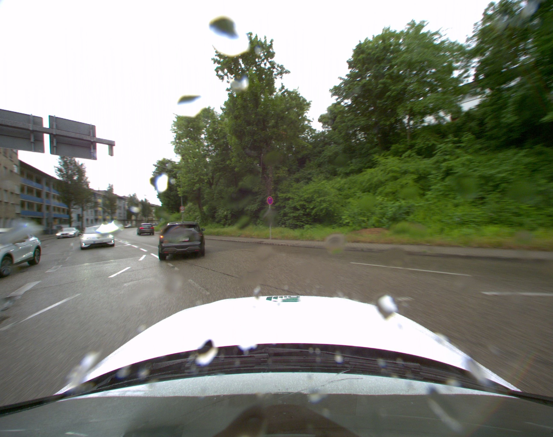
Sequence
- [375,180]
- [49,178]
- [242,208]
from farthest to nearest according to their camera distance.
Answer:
[49,178] → [242,208] → [375,180]

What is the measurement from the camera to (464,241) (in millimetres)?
9033

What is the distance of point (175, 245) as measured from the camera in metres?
7.95

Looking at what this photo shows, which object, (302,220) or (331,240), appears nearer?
(331,240)

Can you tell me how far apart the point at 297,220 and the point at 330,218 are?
2.76 m

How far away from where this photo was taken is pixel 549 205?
33.1ft

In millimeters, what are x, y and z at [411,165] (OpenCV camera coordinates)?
(9876, -3886, 15644)

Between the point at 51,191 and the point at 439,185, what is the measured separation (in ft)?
218

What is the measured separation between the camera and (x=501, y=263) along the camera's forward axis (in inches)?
252

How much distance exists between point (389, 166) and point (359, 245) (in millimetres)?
9102

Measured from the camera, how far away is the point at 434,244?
953 cm

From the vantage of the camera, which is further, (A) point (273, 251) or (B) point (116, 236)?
(B) point (116, 236)

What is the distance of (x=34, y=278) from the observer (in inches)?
250

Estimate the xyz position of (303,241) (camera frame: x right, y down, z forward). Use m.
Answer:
(1.48, 1.56, 13.27)

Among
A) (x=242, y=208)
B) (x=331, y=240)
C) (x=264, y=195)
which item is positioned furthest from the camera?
(x=242, y=208)

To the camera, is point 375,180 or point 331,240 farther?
point 375,180

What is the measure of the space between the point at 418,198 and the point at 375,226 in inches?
139

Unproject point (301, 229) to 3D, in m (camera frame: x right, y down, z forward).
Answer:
(1.76, 0.99, 17.56)

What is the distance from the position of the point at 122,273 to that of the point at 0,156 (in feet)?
113

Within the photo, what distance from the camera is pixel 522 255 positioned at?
6.91 metres

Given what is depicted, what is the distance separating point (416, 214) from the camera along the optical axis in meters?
13.1

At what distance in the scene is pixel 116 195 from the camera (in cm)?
6738

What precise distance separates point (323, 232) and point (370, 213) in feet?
14.1
